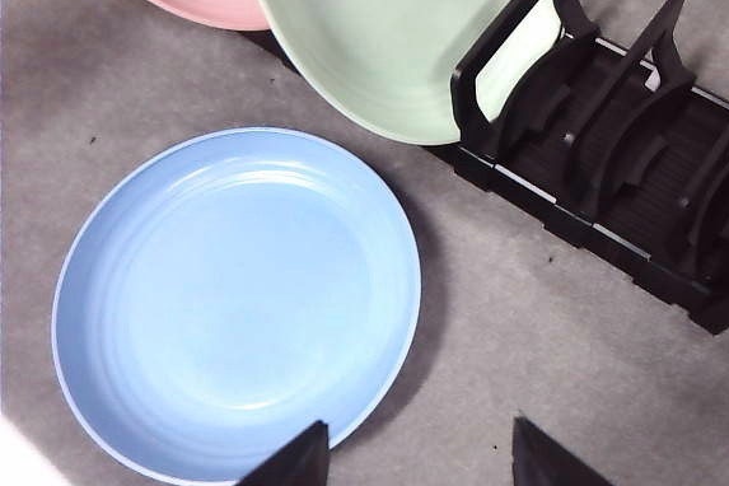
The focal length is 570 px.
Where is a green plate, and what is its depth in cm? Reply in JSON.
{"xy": [393, 61], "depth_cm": 30.9}
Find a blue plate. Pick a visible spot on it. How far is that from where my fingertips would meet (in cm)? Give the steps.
Where the fingertips would meet: at (421, 438), depth ≈ 12.3 cm
Blue plate: at (236, 295), depth ≈ 32.5 cm
Forward = object depth − fingertip depth = 32.5 − 12.3 = 20.2 cm
Right of the fingertips ≈ -10.4 cm
Down from the fingertips ≈ -3.3 cm
Distance = √(forward² + right² + down²) = √(20.2² + (-10.4)² + (-3.3)²) = 23.0 cm
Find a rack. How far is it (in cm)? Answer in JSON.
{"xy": [662, 188], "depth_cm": 31.7}
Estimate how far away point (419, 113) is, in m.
0.313
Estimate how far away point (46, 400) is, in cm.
32.4
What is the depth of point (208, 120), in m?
0.372
